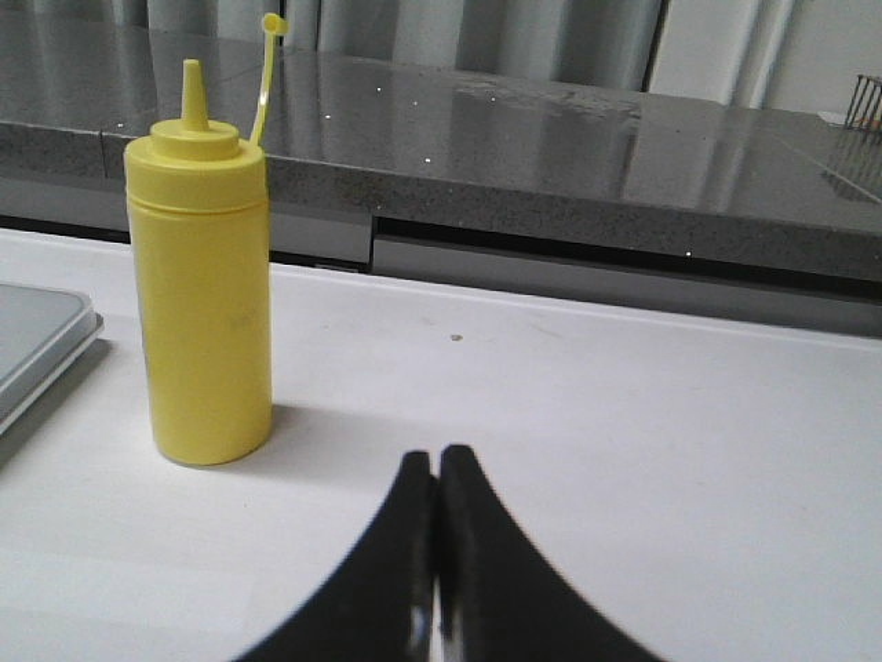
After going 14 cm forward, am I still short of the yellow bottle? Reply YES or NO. YES
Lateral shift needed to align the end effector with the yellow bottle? left: 10.7 cm
